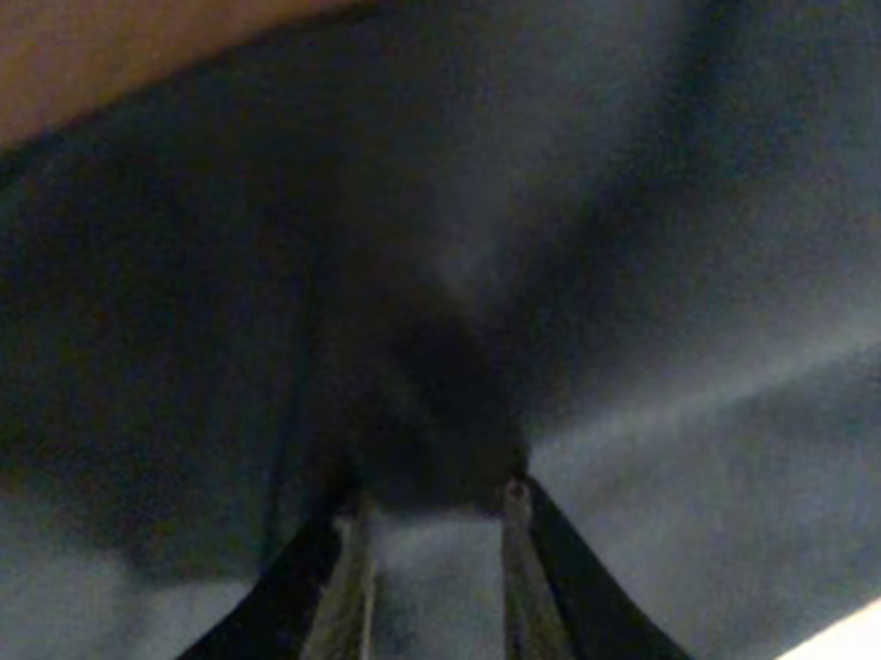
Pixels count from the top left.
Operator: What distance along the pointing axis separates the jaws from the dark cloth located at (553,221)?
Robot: About 1.0 centimetres, forward only.
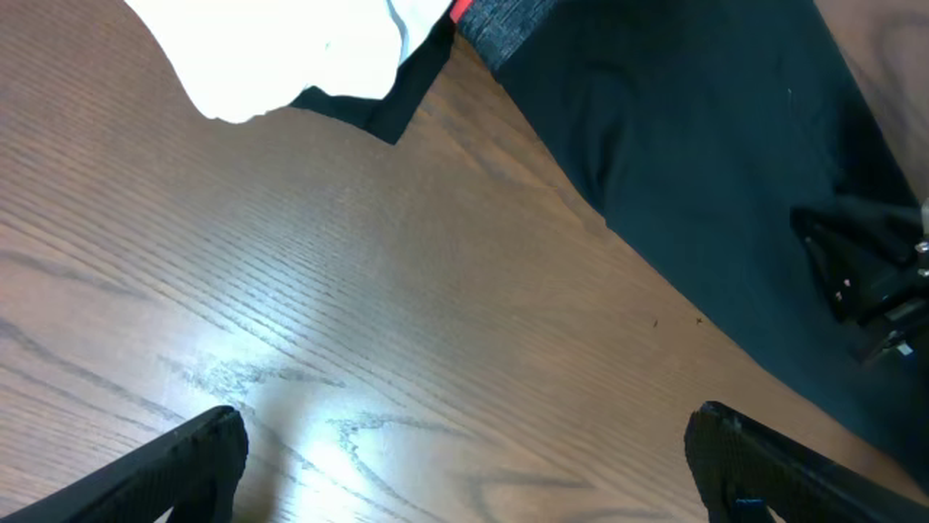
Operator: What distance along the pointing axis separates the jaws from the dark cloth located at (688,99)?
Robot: About 29.2 centimetres, forward only.
